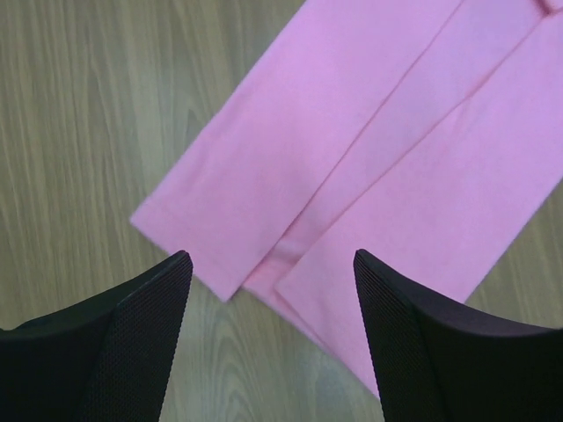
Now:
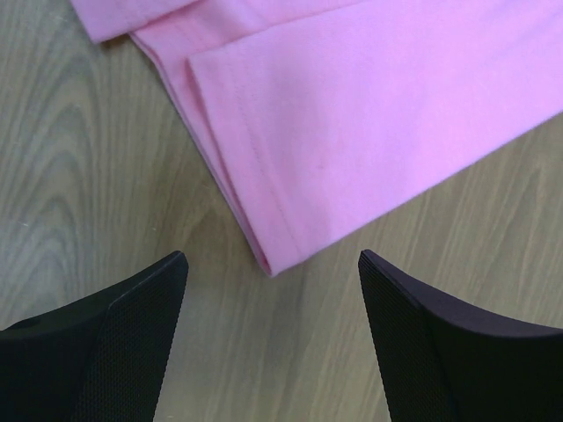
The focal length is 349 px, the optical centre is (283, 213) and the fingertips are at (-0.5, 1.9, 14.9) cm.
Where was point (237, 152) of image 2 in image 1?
[321, 325]
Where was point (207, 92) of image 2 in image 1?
[290, 299]
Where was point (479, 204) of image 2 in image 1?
[534, 274]
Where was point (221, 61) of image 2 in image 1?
[292, 281]
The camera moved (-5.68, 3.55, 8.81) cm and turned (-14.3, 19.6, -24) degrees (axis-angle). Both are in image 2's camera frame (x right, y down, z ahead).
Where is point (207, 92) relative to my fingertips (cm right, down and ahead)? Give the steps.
In image 1: (290, 299)
Lens distortion: small
Without the rotation = (290, 299) rotated by (14.3, -19.6, 24) degrees = (152, 184)
Shift in y = 184 − 92 = 92 px
Pixels from centre = 184 − 213 = -29 px
Depth = (focal length × move down − pixels from centre × move ahead) / shift = (349 × 3.55 − (-29) × 8.81) / 92 = (1238.95 − (-255.49)) / 92 = 1494.44 / 92 = 16.2 cm
Right of the camera = (x − centre x) × depth / focal length = (207 − 283) × 16.2 / 349 = -3.5 cm
Down from the camera = (y − centre y) × depth / focal length = (92 − 213) × 16.2 / 349 = -5.6 cm
From the fingertips = (right, down, depth) − fingertips = (-3.5, -5.6, 16.2) − (-0.5, 1.9, 14.9) = (-3.0, -7.5, 1.3) cm
Between the fingers? no
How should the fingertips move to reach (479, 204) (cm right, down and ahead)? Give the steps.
In image 1: (534, 274)
Lens distortion: small
Without the rotation = (534, 274) rotated by (14.3, -19.6, 24) degrees = (361, 243)
Shift in x = 361 − 479 = -118 px
Pixels from centre = 361 − 283 = 78 px
Depth = (focal length × move right − pixels from centre × move ahead) / shift = (349 × (-5.68) − 78 × 8.81) / (-118) = (-1982.32 − 687.18) / (-118) = -2669.5 / (-118) = 22.6 cm
Right of the camera ≈ 12.9 cm
Down from the camera ≈ -0.6 cm
From the fingertips = (right, down, depth) − fingertips = (12.9, -0.6, 22.6) − (-0.5, 1.9, 14.9) = (13.4, -2.5, 7.7) cm
Between the fingers? no
